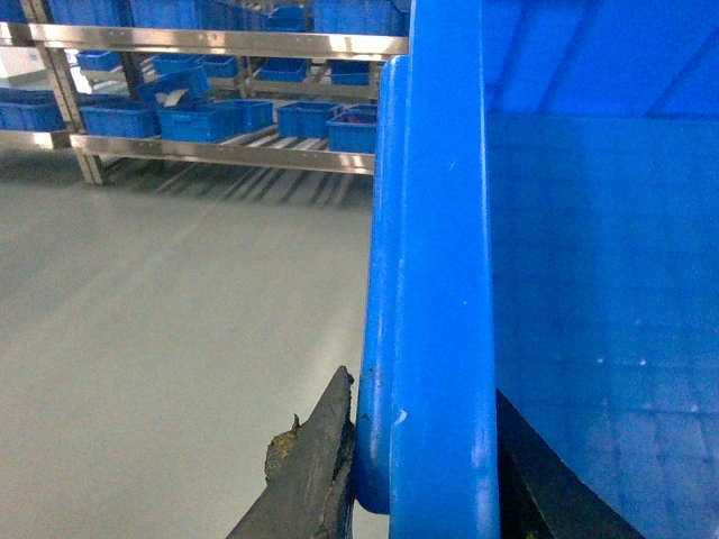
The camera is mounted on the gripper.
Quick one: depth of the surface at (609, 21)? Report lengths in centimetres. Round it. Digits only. 21
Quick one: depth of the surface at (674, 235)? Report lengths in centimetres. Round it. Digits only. 26
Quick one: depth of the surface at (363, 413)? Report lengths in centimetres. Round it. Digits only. 8
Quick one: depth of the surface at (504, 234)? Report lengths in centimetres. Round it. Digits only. 26
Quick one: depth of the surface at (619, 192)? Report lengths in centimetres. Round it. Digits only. 27
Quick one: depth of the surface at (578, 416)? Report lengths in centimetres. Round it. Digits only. 22
